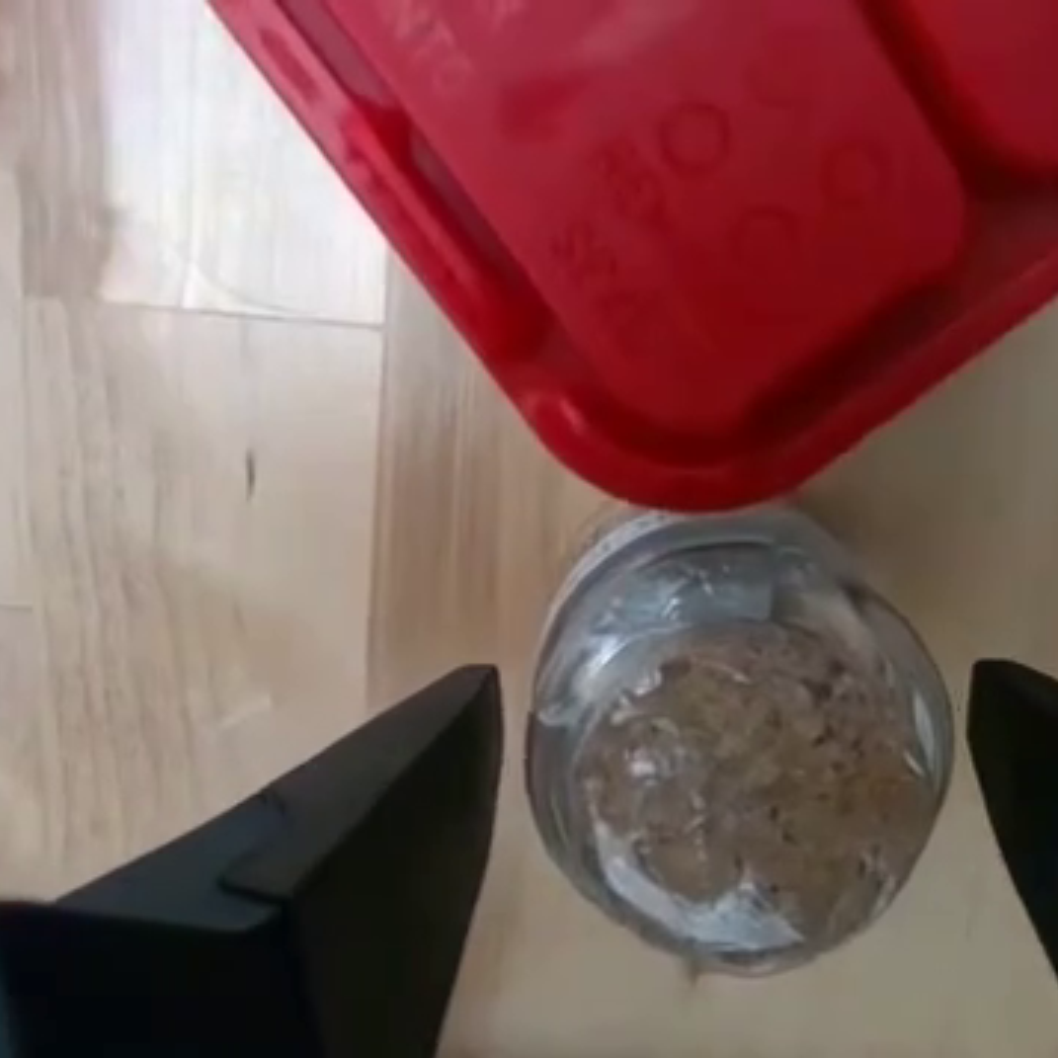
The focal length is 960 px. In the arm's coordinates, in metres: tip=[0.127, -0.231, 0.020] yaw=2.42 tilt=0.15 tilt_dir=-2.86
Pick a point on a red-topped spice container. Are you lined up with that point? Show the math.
Red-topped spice container: at (686, 179)
Where the gripper would land: (721, 710)
Error right in the picture ≈ -0.010 m
Error up in the picture ≈ 0.050 m
Picture right, in the arm's axes = (cos(yaw), sin(yaw)) = (cos(2.42), sin(2.42)) = (-0.751, 0.661)
Picture up, in the arm's axes = (-sin(yaw), cos(yaw)) = (-0.661, -0.751)
Move = error right · picture right + error up · picture up = -0.010 · (-0.751, 0.661) + 0.050 · (-0.661, -0.751) = (-0.026, -0.044) m
Goal = tip + move = (0.127, -0.231) + (-0.026, -0.044) = (0.101, -0.275) m
Distance to move = √((-0.026)² + (-0.044)²) = 0.051 m
Lined up (within 0.02 m)? 0.051 ≥ 0.02, so no
